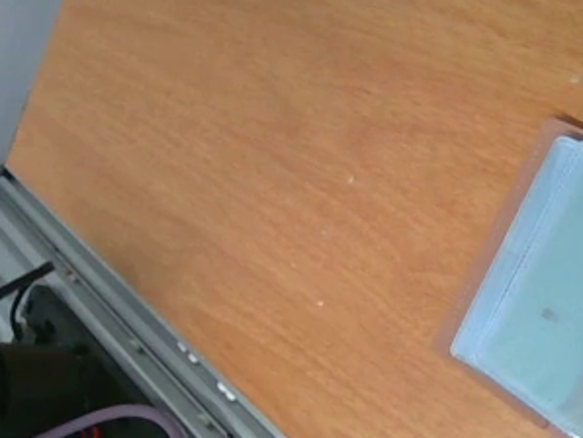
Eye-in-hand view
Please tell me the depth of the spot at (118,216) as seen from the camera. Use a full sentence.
Along the camera's viewing axis, the spot at (118,216) is 0.511 m out.
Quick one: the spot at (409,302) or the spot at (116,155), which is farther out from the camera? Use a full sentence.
Of the spot at (116,155) and the spot at (409,302), the one with the larger depth is the spot at (116,155).
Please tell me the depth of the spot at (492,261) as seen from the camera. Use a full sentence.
The photo places the spot at (492,261) at a depth of 0.307 m.
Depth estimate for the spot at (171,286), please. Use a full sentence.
Measured from the camera, the spot at (171,286) is 0.457 m away.
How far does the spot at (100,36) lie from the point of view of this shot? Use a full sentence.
The z-distance from the camera to the spot at (100,36) is 0.568 m.
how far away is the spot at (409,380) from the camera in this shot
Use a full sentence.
The distance from the camera to the spot at (409,380) is 0.326 m.
